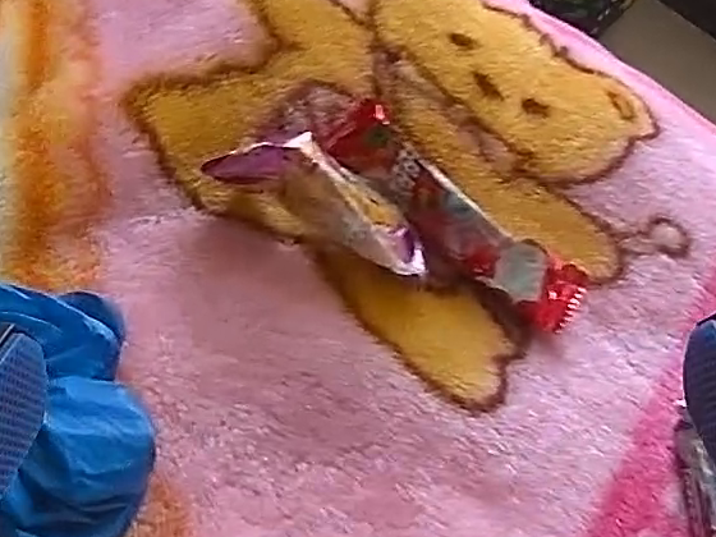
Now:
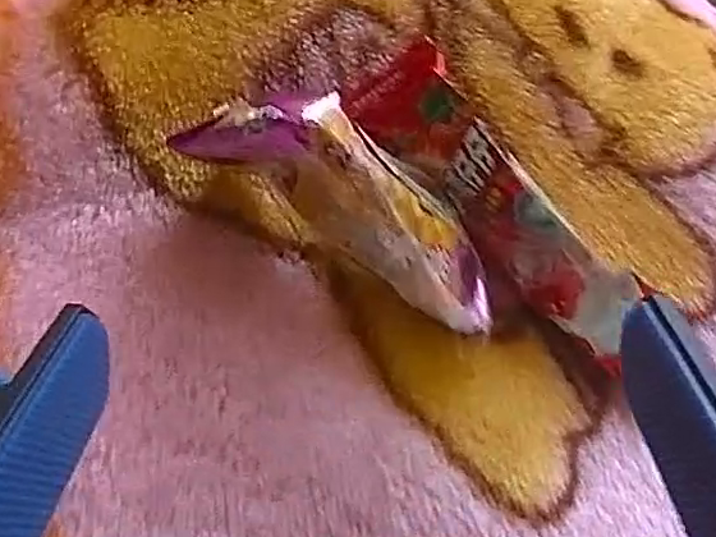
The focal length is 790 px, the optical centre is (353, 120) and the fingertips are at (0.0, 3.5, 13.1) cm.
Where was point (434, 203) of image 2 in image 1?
[380, 199]
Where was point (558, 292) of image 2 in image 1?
[479, 259]
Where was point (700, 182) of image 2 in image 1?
[600, 186]
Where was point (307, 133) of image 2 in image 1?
[289, 153]
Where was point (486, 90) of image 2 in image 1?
[420, 131]
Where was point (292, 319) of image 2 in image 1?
[290, 276]
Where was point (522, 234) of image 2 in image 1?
[448, 220]
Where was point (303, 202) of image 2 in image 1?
[292, 202]
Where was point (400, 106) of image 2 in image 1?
[355, 143]
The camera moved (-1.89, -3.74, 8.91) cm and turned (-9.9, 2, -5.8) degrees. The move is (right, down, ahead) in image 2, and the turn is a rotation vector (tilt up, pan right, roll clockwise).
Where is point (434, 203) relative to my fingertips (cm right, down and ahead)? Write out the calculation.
Same point in image 1: (380, 199)
Lens distortion: small
Without the rotation = (380, 199) rotated by (9.9, -2, 5.8) degrees = (351, 63)
Parallax in y = 63 - 203 = -140 px
Pixels from centre = 63 - 120 = -57 px
Depth = (focal length × move down - pixels from centre × move ahead) / parallax = (790 × (-3.74) - (-57) × 8.91) / (-140) = (-2954.6 - (-507.87)) / (-140) = -2446.73 / (-140) = 17.5 cm
Right of the camera = (x - centre x) × depth / focal length = (434 - 353) × 17.5 / 790 = 1.8 cm
Down from the camera = (y - centre y) × depth / focal length = (203 - 120) × 17.5 / 790 = 1.8 cm
Offset = (right, down, depth) - fingertips = (1.8, 1.8, 17.5) - (0.0, 3.5, 13.1) = (1.8, -1.7, 4.4) cm
Would closing now pinch that exact spot? no
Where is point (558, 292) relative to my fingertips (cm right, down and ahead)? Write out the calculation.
Same point in image 1: (479, 259)
Lens distortion: small
Without the rotation = (479, 259) rotated by (9.9, -2, 5.8) degrees = (442, 131)
Parallax in y = 131 - 292 = -161 px
Pixels from centre = 131 - 120 = 11 px
Depth = (focal length × move down - pixels from centre × move ahead) / parallax = (790 × (-3.74) - 11 × 8.91) / (-161) = (-2954.6 - 98.01) / (-161) = -3052.61 / (-161) = 19.0 cm
Right of the camera ≈ 5.1 cm
Down from the camera ≈ 4.3 cm
Offset = (right, down, depth) - fingertips = (5.1, 4.3, 19.0) - (0.0, 3.5, 13.1) = (5.1, 0.8, 5.9) cm
Would closing now pinch that exact spot? no
